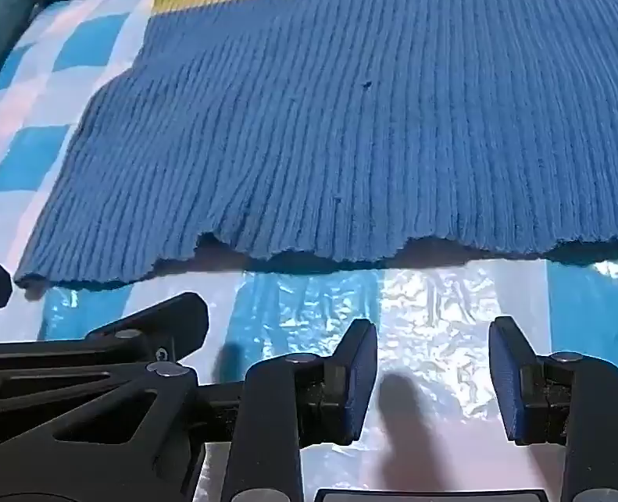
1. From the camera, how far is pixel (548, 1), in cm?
approximately 24.2 cm
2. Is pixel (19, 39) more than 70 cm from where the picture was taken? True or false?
false
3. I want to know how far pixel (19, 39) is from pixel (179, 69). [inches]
approximately 10.5 in
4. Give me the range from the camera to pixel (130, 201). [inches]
approximately 10.3 in
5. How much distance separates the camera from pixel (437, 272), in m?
approximately 0.187 m
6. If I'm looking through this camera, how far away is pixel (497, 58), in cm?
approximately 22.9 cm
